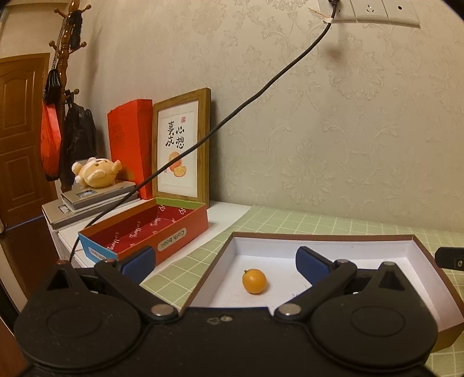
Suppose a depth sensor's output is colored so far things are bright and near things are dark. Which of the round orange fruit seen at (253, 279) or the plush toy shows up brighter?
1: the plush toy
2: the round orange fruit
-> 1
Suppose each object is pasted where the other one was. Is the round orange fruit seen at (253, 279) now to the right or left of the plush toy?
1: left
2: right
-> 1
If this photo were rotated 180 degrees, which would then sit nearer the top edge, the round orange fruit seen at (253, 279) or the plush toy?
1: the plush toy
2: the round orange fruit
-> 2
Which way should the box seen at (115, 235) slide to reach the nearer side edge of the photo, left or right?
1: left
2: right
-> 1
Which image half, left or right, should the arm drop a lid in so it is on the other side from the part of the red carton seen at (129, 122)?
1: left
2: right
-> 2
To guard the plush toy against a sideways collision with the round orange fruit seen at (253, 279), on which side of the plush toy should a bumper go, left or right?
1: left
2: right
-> 2
